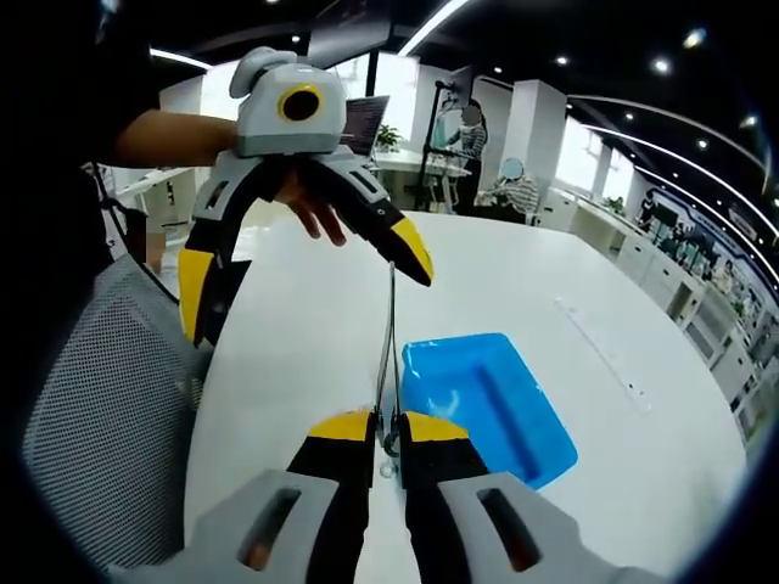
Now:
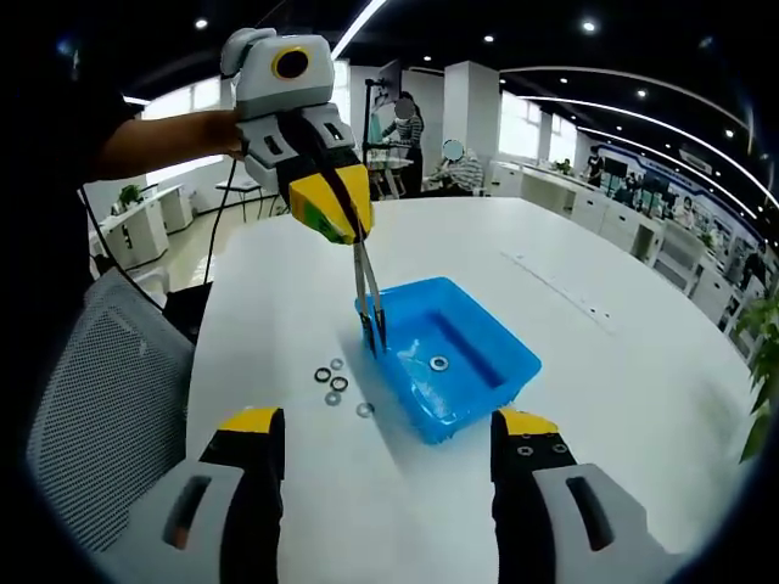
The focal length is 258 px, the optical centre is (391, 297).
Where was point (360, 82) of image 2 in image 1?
[430, 82]
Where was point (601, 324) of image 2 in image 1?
[635, 403]
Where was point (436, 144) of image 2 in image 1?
[496, 158]
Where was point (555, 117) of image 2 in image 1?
[615, 152]
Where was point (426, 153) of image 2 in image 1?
[485, 166]
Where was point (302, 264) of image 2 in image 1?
[345, 274]
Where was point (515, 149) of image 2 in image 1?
[572, 177]
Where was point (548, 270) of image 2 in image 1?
[596, 330]
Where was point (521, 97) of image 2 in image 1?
[585, 126]
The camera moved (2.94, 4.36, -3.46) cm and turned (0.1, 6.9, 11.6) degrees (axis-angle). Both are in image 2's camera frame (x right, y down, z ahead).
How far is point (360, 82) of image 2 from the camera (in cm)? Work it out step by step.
Same point in image 1: (430, 82)
Lens distortion: too large to triangulate
Estimated depth ≈ 314.1 cm
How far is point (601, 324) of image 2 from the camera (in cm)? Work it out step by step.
Same point in image 1: (635, 403)
Lens distortion: too large to triangulate
Estimated depth ≈ 31.9 cm
